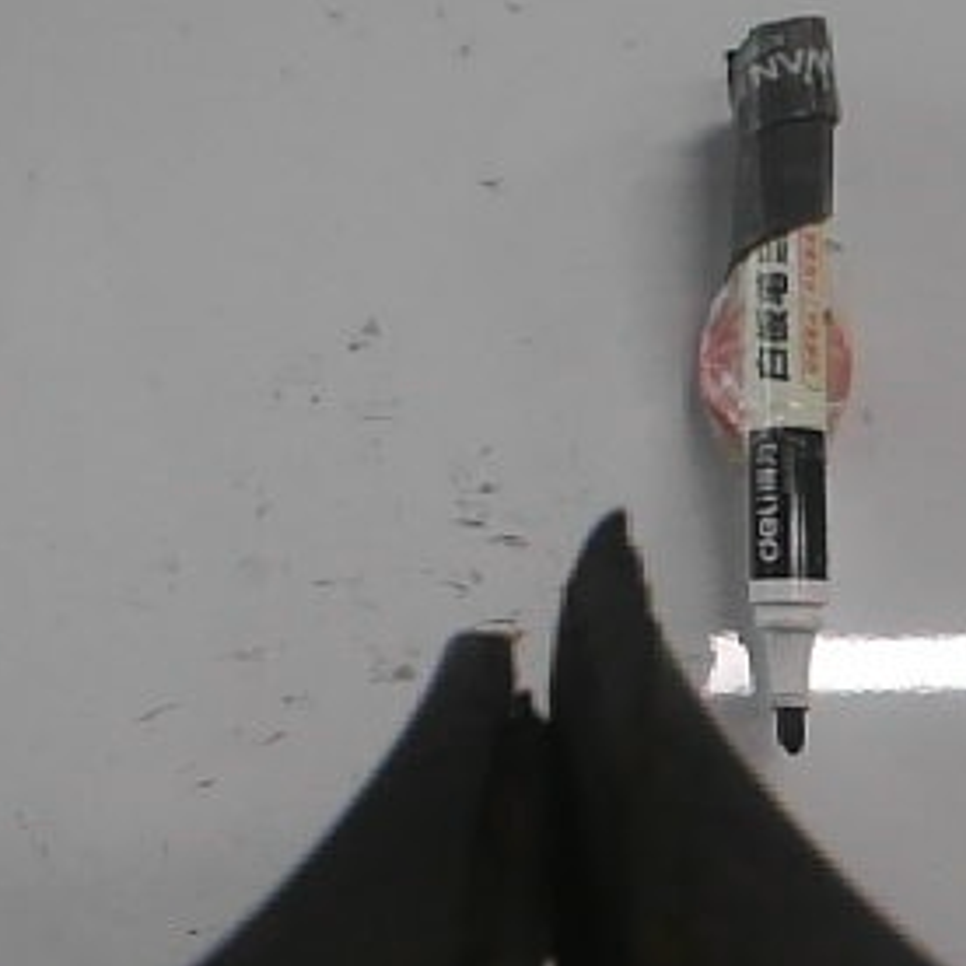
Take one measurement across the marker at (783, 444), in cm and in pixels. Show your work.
Physical span ≈ 13.7 cm
Edge pixels: (778, 22), (787, 750)
Span in pixels = √((787 − 778)² + (750 − 22)²) = 728 px
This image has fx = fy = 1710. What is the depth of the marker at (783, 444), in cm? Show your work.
Distance from the camera = focal length × physical span ÷ span in pixels = 1710 × 13.7 ÷ 728 = 32.2 cm
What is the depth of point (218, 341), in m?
0.347
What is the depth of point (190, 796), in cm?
32.8
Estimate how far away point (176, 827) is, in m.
0.327
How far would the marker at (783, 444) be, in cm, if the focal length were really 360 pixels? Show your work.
Distance from the camera = focal length × physical span ÷ span in pixels = 360 × 13.7 ÷ 728 = 6.8 cm
